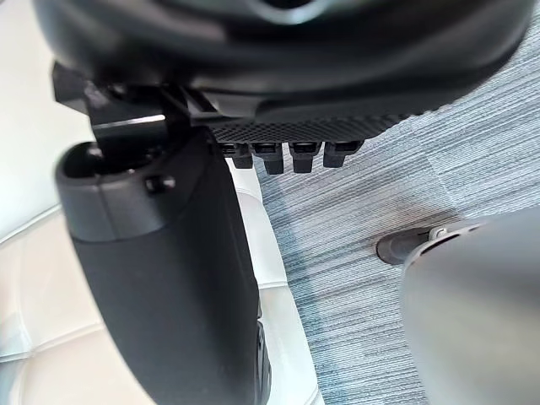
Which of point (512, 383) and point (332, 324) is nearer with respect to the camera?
point (512, 383)

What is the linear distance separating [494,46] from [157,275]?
7.1cm

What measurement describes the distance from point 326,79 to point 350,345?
0.638 metres

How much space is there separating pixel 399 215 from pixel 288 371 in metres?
0.397

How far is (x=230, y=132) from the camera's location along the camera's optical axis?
0.070m

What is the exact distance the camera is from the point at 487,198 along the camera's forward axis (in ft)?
1.731

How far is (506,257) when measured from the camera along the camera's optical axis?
0.180m

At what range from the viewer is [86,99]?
47 millimetres

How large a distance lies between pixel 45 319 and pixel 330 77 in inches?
17.48

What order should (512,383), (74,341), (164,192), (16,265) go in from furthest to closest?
1. (16,265)
2. (74,341)
3. (512,383)
4. (164,192)

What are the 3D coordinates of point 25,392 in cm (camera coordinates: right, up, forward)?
(-32.3, -24.1, 31.3)

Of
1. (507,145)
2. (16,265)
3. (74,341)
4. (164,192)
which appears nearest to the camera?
(164,192)

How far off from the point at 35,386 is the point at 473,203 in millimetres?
787

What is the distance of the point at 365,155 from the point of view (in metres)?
0.630

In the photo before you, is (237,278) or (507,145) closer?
(237,278)

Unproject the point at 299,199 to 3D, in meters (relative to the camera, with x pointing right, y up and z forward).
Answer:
(0.061, 0.018, 0.667)

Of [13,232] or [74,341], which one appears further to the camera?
[13,232]

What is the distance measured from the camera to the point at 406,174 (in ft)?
1.937

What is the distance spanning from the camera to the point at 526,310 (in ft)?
0.473

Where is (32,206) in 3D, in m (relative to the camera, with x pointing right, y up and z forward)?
(-0.325, 0.000, 0.336)

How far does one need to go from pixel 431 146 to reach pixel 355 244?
28.3 cm

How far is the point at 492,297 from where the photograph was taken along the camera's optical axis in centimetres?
16.5

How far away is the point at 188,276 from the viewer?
0.049 metres
